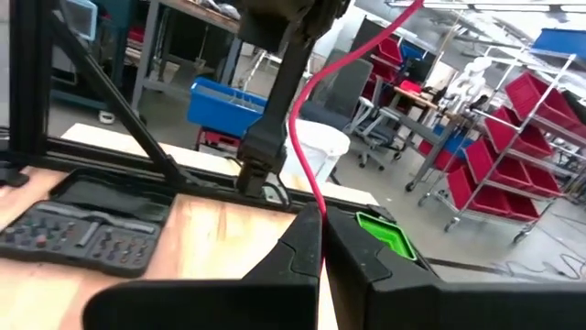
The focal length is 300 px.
Input: What depth does the camera see the spot at (x=526, y=235) at? (in m) No need to be exact. Just the number.
Output: 3.4
Input: What's the length of the vector from the spot at (x=535, y=267) to the spot at (x=75, y=104)? (in m) No need to be exact. Just the number.
Output: 4.3
Input: Distance between the spot at (x=354, y=71) and the spot at (x=414, y=220) please
(in m) No need to be exact. Just the number.
Output: 1.5
Input: For this image, determine the depth of the spot at (x=354, y=71). (in m) No need to be exact. Just the number.
Output: 2.9
Input: how much behind the spot at (x=333, y=137) is the spot at (x=535, y=267)
(in m) No need to be exact. Just the number.
Output: 1.0
